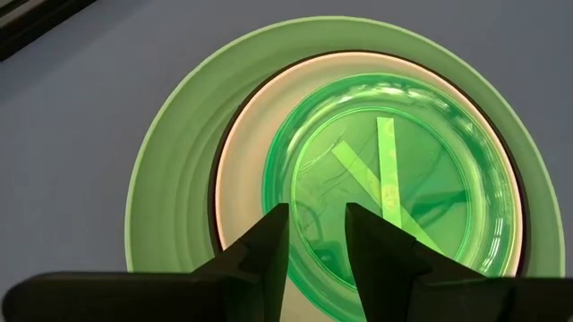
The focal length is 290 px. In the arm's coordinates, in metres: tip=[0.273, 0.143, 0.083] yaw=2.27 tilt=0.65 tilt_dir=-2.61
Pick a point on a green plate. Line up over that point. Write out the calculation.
Green plate: at (167, 237)
Where the gripper would land: (292, 228)
Offset right in the picture ~ -0.074 m
Offset up in the picture ~ -0.006 m
Picture right, in the arm's axes = (cos(yaw), sin(yaw)) = (cos(2.27), sin(2.27)) = (-0.644, 0.765)
Picture up, in the arm's axes = (-sin(yaw), cos(yaw)) = (-0.765, -0.644)
Move = offset right * picture right + offset up * picture up = -0.074 * (-0.644, 0.765) + (-0.006) * (-0.765, -0.644) = (0.052, -0.053) m
Goal = tip + move = (0.273, 0.143) + (0.052, -0.053) = (0.325, 0.090) m
Distance to move = sqrt(0.052**2 + (-0.053)**2) = 0.074 m
Lined up already (within 0.02 m)? 0.074 >= 0.02, so no
